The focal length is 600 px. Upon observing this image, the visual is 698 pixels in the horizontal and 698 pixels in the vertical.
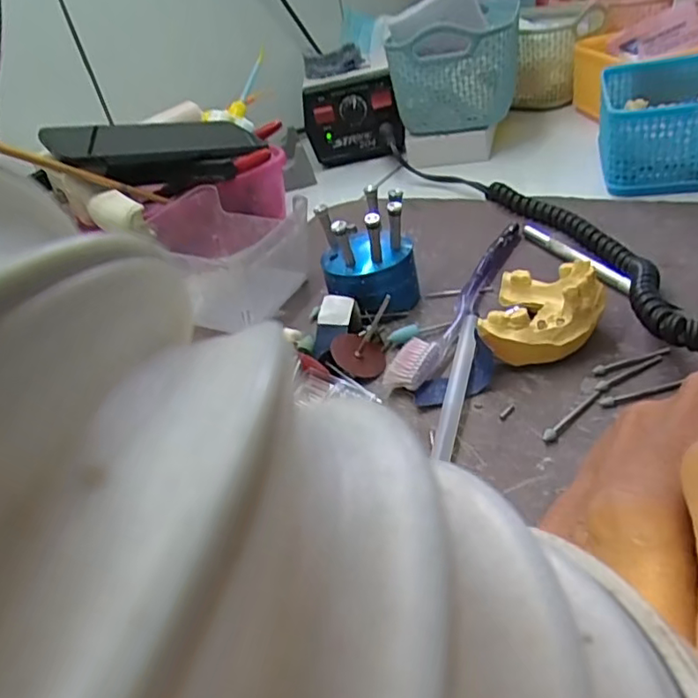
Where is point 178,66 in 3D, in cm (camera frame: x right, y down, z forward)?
(-19.9, -32.9, 70.4)

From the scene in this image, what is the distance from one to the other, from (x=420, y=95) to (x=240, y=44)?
0.822 ft

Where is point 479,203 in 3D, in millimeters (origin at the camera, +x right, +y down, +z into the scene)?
(108, -120, 498)

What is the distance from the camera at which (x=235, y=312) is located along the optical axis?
38.3 cm

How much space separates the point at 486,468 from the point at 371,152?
0.46 meters

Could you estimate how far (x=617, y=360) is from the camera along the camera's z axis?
0.30m

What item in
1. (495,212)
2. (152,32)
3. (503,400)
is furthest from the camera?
(152,32)

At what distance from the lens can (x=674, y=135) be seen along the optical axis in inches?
16.67

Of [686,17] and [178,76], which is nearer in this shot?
[686,17]

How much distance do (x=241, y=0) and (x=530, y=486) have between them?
61.4 cm

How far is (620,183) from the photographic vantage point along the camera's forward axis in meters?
0.46

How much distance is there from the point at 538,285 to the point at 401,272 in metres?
0.08

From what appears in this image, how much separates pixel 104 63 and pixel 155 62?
0.06 metres

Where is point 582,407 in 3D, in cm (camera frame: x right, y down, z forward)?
(11.0, 2.8, 28.4)

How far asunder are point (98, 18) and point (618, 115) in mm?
567

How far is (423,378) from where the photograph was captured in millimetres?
319

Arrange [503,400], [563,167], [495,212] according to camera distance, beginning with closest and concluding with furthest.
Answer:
[503,400], [495,212], [563,167]

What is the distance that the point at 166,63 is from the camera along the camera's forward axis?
0.70 meters

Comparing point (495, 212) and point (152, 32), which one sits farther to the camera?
point (152, 32)

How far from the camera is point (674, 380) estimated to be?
285mm

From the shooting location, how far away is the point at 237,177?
47.8 cm

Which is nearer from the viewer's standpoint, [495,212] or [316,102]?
[495,212]

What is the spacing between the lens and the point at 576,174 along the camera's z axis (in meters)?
0.57
